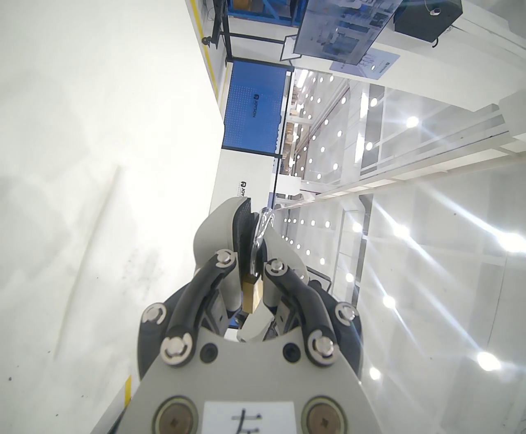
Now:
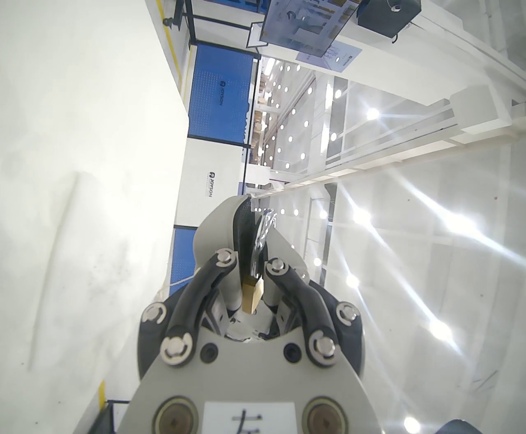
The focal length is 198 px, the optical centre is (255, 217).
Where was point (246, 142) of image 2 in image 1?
[278, 152]
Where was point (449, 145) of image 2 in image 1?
[500, 154]
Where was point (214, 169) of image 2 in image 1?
[246, 179]
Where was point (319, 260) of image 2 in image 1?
[351, 276]
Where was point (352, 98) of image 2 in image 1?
[389, 106]
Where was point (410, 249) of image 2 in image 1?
[457, 268]
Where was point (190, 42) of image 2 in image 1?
[227, 60]
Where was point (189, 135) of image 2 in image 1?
[223, 147]
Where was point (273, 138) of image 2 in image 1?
[305, 148]
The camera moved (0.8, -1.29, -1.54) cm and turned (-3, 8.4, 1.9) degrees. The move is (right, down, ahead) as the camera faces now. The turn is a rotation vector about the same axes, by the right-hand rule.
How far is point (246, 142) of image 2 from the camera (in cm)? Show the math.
Match in image 1: (278, 152)
Lens distortion: small
Corrected for the turn = (278, 152) rotated by (3, -8.4, -1.9) degrees = (247, 140)
Parallax in y = 140 - 142 = -2 px, too small to triangulate
Estimated depth ≈ 316.9 cm
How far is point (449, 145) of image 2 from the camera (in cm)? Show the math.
Match in image 1: (500, 154)
Lens distortion: too large to triangulate
Estimated depth ≈ 448.1 cm
